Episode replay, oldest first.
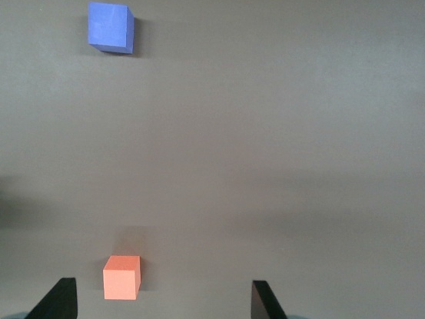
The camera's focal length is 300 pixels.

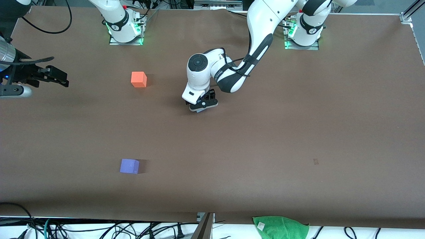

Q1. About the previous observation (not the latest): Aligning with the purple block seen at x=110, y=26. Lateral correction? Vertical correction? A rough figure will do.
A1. Left by 10 cm / up by 26 cm

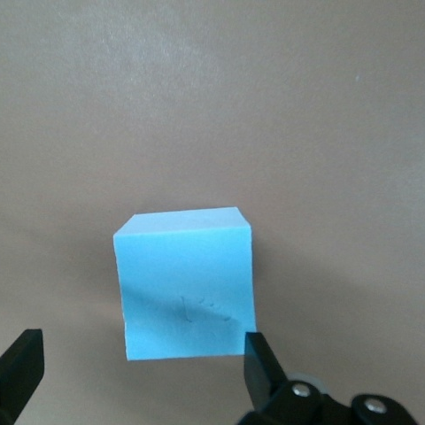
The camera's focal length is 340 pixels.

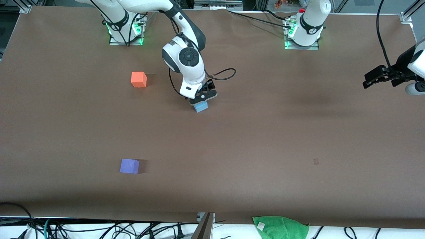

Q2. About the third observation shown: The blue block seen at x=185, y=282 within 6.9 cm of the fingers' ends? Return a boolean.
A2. True

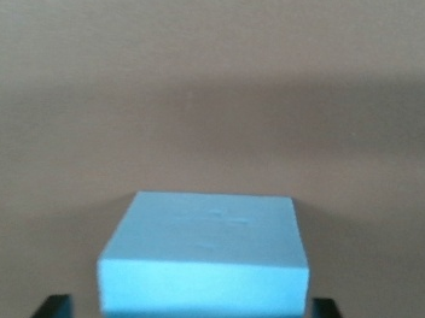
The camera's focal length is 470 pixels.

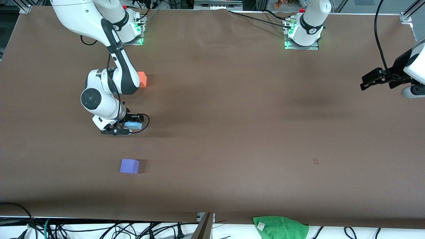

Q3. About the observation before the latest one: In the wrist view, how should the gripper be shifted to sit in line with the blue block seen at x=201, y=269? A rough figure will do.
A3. Right by 0 cm / up by 3 cm

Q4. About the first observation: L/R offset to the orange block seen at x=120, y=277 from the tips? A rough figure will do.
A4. Left by 11 cm

